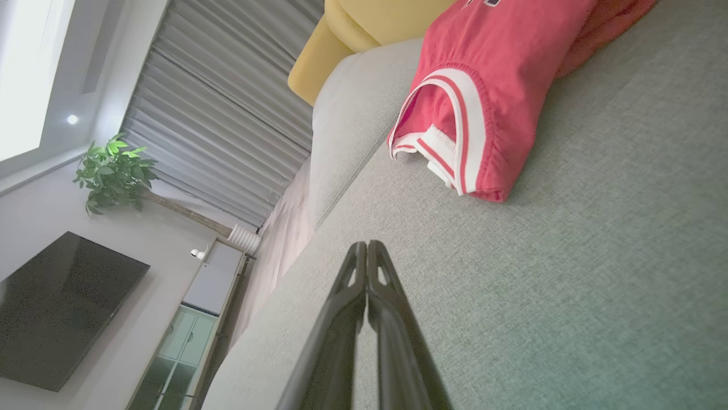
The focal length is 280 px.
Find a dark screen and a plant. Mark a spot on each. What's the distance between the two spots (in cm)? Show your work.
Dark screen: pixel (56, 308), depth ≈ 190.2 cm
Plant: pixel (114, 171), depth ≈ 277.2 cm
Gap in the image plane ≈ 119.8 cm
Depth gap = 277.2 − 190.2 = 87.0 cm
Straight-line distance = √(gap in the image plane² + depth gap²) = √(119.8² + 87.0²) = 148.1 cm
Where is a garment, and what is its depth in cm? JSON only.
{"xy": [483, 97], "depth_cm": 18.2}
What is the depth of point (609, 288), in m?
0.12
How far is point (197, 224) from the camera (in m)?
3.43
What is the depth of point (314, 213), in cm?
70.1
